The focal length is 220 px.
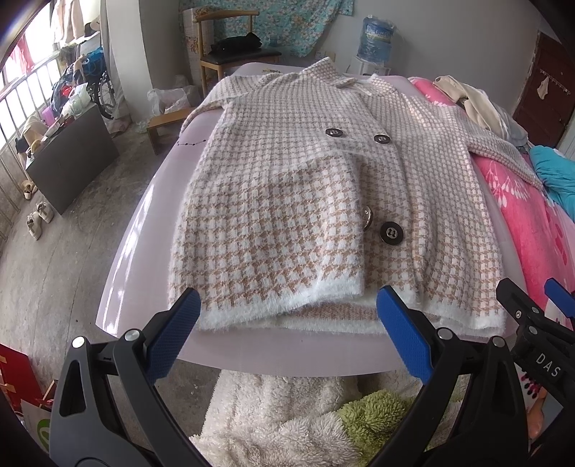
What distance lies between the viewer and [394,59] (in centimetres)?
131.7

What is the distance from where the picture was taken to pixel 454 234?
20.9cm

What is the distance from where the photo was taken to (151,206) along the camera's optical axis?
0.25 meters

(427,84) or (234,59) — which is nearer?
(427,84)

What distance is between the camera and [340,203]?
209 mm

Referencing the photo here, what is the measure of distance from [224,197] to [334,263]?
132 millimetres

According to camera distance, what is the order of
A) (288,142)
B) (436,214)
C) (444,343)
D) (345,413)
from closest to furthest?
1. (444,343)
2. (345,413)
3. (436,214)
4. (288,142)

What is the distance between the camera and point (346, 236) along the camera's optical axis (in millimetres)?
189

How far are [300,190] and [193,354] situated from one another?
19.6 cm

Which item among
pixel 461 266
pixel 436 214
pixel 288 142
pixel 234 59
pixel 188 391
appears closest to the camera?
pixel 461 266

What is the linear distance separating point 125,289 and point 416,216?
1.092ft

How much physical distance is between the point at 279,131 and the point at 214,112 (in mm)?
164

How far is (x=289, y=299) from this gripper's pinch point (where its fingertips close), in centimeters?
5.8

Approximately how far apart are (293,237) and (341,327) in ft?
0.31

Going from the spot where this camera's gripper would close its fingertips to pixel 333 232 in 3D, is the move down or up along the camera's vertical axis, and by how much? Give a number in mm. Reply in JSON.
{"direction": "up", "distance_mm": 32}

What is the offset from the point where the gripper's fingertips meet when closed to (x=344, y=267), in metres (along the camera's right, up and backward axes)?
(0.047, 0.003, -0.047)

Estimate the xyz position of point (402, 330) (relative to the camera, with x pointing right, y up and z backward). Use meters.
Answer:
(0.049, -0.043, -0.078)

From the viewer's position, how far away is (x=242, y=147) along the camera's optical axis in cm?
27.8

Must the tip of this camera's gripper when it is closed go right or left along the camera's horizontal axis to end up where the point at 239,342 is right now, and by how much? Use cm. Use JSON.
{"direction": "left", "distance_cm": 4.4}

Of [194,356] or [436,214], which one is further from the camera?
[436,214]

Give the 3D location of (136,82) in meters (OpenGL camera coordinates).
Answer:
(-1.052, 1.016, -0.992)

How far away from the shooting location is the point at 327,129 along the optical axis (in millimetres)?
293

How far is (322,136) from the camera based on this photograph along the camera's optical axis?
28.3cm

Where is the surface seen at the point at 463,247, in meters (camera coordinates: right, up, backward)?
(0.208, -0.022, -0.201)

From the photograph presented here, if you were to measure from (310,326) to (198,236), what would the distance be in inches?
5.41

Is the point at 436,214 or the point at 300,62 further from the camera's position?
the point at 300,62

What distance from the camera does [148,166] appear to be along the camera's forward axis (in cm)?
97.4
